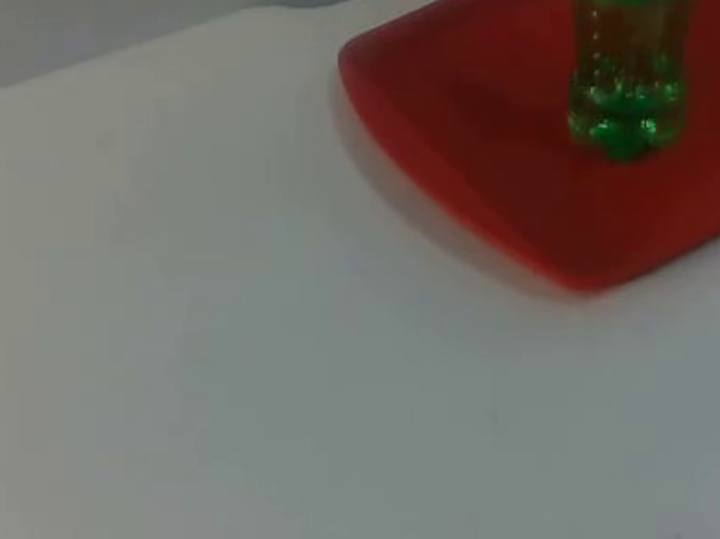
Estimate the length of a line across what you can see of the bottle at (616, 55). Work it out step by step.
Actual size ≈ 5.3 cm
Edges: (576, 55), (684, 55)
Size in the image = 684 - 576 = 108 px
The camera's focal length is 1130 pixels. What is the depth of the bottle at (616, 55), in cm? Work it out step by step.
Depth = focal length × actual size / size in the image = 1130 × 5.3 / 108 = 55.5 cm
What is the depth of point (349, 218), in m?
0.604
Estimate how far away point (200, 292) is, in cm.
58.0
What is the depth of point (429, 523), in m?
0.474
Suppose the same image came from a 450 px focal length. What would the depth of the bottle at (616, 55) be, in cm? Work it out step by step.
Depth = focal length × actual size / size in the image = 450 × 5.3 / 108 = 22.1 cm
